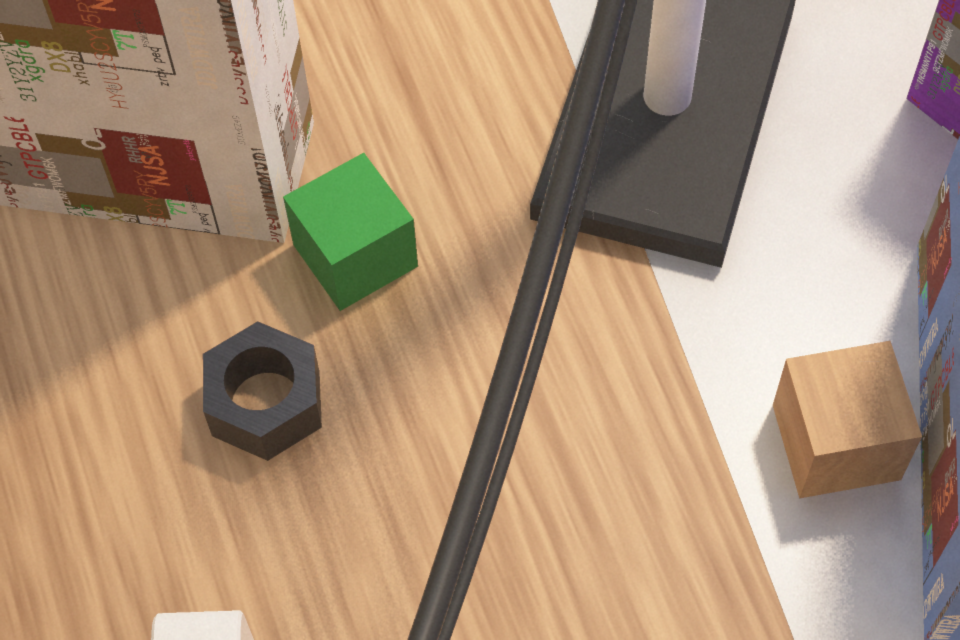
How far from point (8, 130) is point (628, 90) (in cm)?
22.6

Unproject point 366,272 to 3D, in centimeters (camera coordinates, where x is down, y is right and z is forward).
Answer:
(-1.7, -4.0, 64.3)

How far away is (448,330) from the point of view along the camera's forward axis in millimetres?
650

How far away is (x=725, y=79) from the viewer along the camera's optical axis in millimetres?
681

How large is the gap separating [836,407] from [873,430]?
14 mm

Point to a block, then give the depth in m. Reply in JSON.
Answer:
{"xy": [352, 231], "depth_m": 0.631}

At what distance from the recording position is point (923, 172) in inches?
26.69

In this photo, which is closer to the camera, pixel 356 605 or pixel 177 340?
pixel 356 605

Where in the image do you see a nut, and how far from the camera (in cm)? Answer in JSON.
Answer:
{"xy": [248, 362], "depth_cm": 63.3}

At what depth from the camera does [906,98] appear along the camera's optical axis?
69.3cm

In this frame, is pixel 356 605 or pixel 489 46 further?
pixel 489 46

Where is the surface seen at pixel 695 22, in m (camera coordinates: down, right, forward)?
(-0.103, 0.075, 0.627)

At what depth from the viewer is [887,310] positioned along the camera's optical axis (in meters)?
0.65

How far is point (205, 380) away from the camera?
24.38 inches

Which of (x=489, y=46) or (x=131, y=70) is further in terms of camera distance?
(x=489, y=46)

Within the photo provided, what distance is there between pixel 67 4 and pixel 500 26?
20.8 cm

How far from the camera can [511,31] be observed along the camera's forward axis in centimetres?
71.2

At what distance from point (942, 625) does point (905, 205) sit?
17.1 cm

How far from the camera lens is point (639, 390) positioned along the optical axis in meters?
0.64
